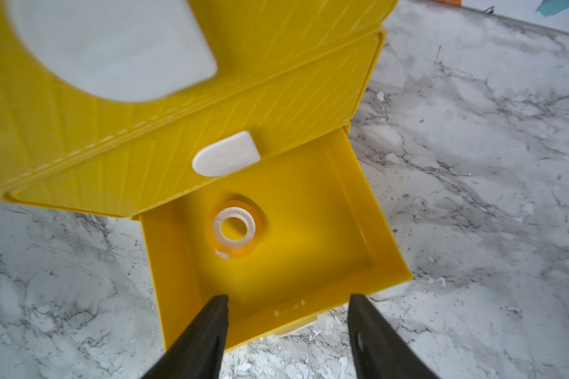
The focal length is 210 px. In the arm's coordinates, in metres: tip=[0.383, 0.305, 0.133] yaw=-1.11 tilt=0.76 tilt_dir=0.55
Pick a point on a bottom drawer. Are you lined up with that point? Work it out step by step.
Bottom drawer: pixel (326, 253)
Going straight down, the gripper lands at: (293, 281)
Error right in the picture ≈ 0.033 m
Error up in the picture ≈ 0.025 m
Picture right, in the arm's axes = (cos(yaw), sin(yaw)) = (cos(-1.11), sin(-1.11)) = (0.445, -0.896)
Picture up, in the arm's axes = (-sin(yaw), cos(yaw)) = (0.896, 0.445)
Move = error right × picture right + error up × picture up = 0.033 × (0.445, -0.896) + 0.025 × (0.896, 0.445) = (0.037, -0.018) m
Target = tip + move = (0.383, 0.305) + (0.037, -0.018) = (0.420, 0.287) m
Distance to move = √(0.037² + (-0.018)²) = 0.041 m
Lined up (within 0.02 m)? 0.041 ≥ 0.02, so no
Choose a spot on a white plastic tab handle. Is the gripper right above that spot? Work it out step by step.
White plastic tab handle: pixel (233, 153)
Going straight down, the gripper lands at: (293, 281)
Error right in the picture ≈ -0.030 m
Error up in the picture ≈ 0.073 m
Picture right, in the arm's axes = (cos(yaw), sin(yaw)) = (cos(-1.11), sin(-1.11)) = (0.445, -0.896)
Picture up, in the arm's axes = (-sin(yaw), cos(yaw)) = (0.896, 0.445)
Move = error right × picture right + error up × picture up = -0.030 × (0.445, -0.896) + 0.073 × (0.896, 0.445) = (0.052, 0.059) m
Target = tip + move = (0.383, 0.305) + (0.052, 0.059) = (0.435, 0.364) m
Distance to move = √(0.052² + 0.059²) = 0.079 m
Lined up (within 0.02 m)? 0.079 ≥ 0.02, so no
